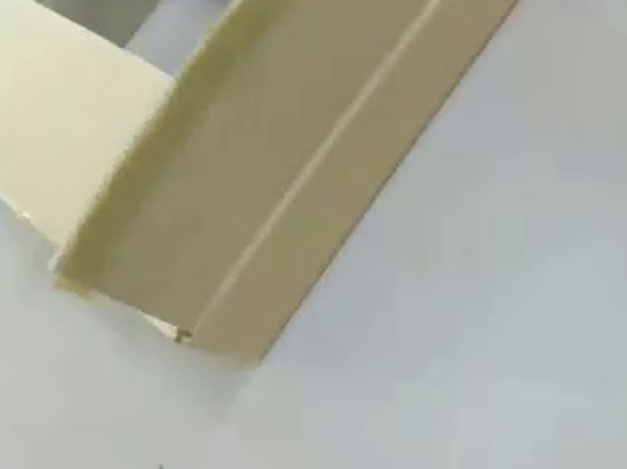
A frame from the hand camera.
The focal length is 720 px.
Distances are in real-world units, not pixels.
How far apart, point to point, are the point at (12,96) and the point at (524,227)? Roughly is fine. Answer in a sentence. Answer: From the point at (12,96) to the point at (524,227) it is 13 inches.
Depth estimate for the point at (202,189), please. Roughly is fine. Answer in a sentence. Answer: From the lens, the point at (202,189) is about 12 inches away.
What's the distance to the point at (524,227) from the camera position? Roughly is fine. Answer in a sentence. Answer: The point at (524,227) appears at a camera distance of 17 inches.
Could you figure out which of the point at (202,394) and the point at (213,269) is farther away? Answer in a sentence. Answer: Comparing the point at (213,269) and the point at (202,394), the more distant object is the point at (202,394).
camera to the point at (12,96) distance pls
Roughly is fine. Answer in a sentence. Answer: The range from the camera to the point at (12,96) is 15 inches.
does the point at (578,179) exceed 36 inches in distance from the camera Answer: no
